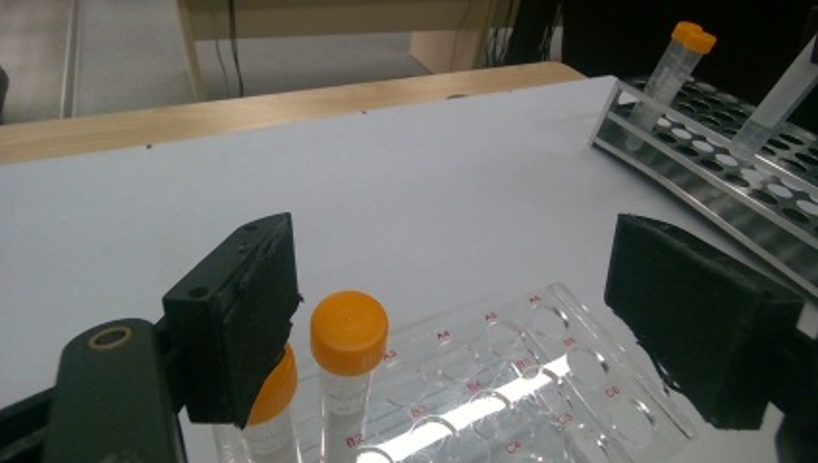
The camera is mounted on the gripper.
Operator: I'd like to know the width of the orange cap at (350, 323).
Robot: I'd say 0.019 m.
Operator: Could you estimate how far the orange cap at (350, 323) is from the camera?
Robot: About 0.110 m from the camera.
